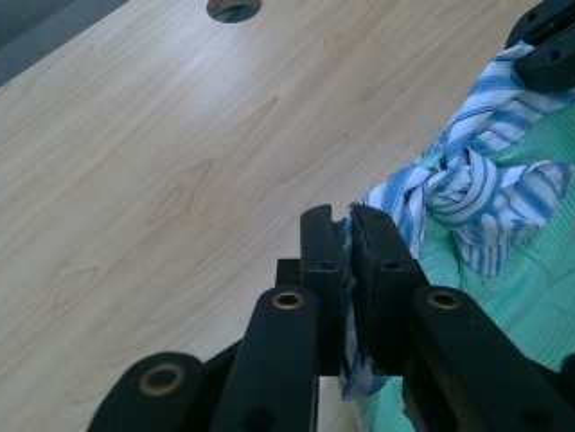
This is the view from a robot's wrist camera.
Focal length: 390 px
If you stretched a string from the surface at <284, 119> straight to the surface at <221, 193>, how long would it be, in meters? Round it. 0.07 m
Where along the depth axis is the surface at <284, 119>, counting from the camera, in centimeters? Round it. 28 cm
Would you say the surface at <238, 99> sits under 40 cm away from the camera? yes
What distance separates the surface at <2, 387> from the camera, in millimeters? 213 mm
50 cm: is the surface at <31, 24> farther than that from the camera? yes
